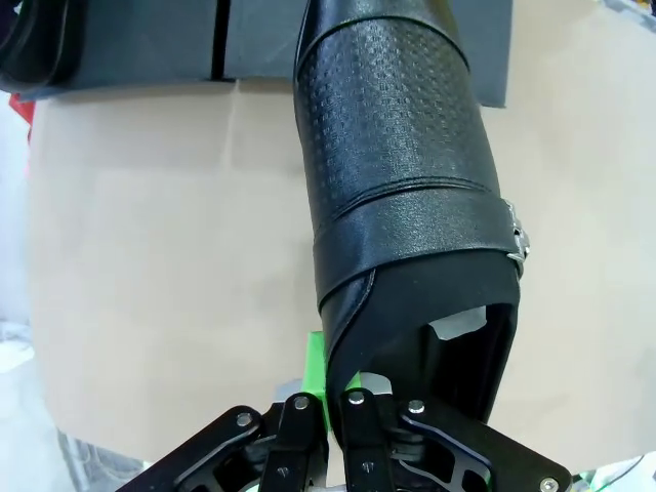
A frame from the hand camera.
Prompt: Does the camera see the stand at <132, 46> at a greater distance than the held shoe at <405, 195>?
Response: yes

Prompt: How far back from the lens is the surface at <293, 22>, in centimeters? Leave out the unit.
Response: 23

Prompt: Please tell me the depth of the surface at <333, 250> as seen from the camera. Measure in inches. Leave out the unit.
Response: 4

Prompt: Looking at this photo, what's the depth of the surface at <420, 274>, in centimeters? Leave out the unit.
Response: 10

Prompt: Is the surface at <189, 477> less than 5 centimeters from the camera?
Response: no

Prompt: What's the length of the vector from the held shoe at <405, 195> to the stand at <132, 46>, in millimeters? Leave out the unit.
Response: 265

